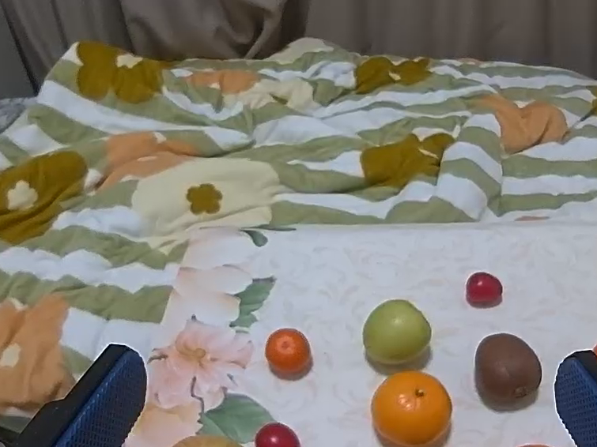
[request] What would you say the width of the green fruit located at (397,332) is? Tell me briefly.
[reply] Roughly 2.1 inches.
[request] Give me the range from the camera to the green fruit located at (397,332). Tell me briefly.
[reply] It's 14.7 inches away.
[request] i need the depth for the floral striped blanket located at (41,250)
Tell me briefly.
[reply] It's about 30.7 inches away.
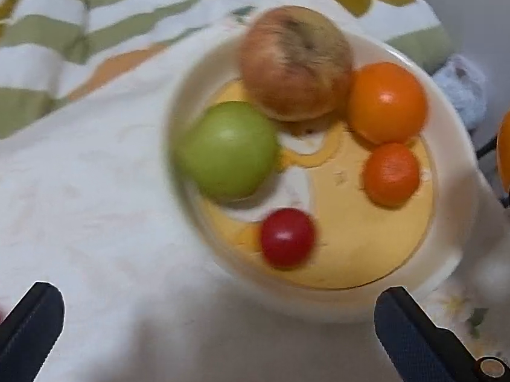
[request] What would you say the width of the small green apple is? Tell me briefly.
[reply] Roughly 1.9 inches.
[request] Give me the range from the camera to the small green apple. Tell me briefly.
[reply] It's 6.9 inches away.
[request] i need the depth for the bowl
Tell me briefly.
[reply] It's about 7.1 inches away.
